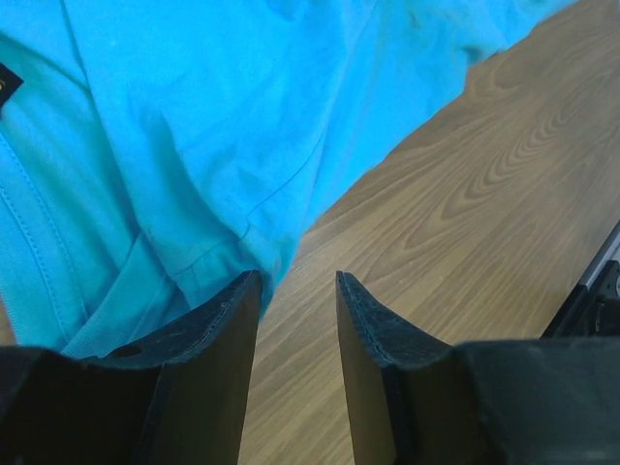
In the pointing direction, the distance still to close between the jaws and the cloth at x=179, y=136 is 1.7 inches.
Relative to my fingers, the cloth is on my left.
